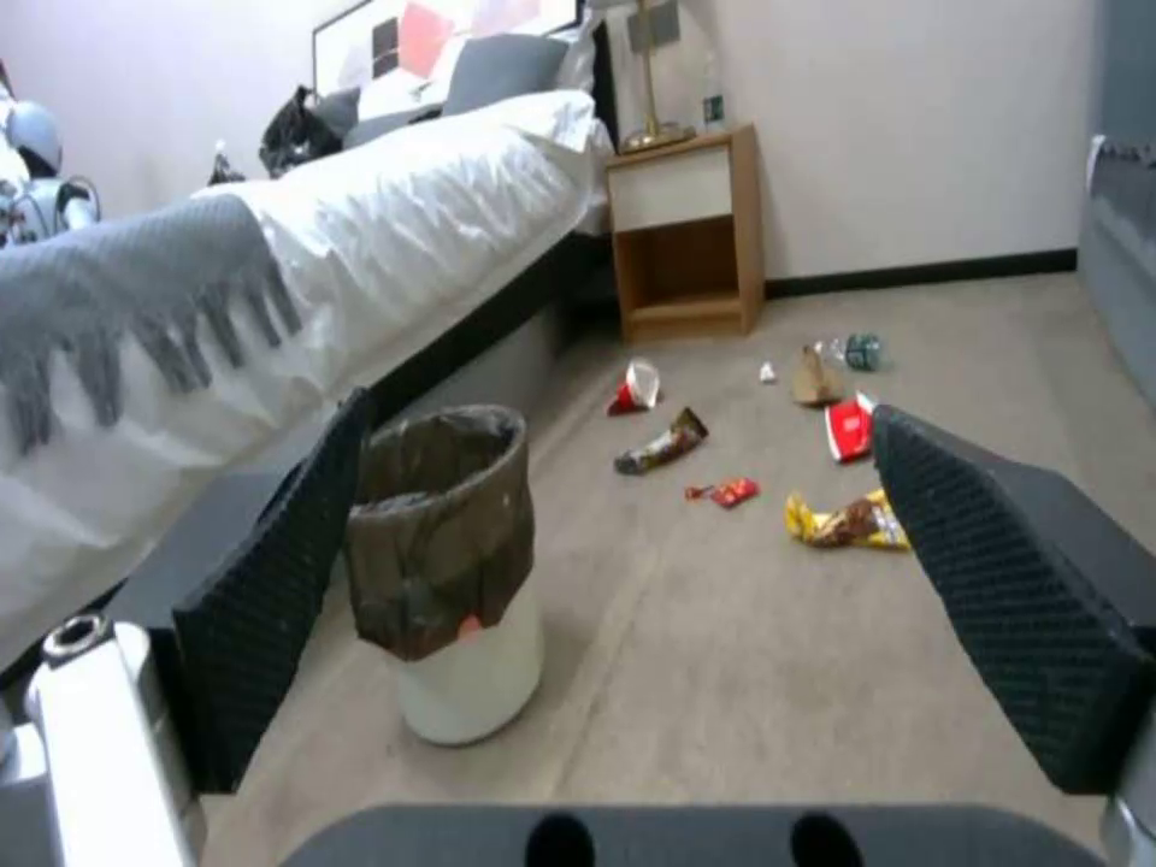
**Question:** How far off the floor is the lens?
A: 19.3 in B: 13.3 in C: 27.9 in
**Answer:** A

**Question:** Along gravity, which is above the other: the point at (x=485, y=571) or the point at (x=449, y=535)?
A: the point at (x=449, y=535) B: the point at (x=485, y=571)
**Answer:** A

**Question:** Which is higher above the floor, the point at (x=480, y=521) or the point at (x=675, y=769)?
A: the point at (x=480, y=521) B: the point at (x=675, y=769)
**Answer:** A

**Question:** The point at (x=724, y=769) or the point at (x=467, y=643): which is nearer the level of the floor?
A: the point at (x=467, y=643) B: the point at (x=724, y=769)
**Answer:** B

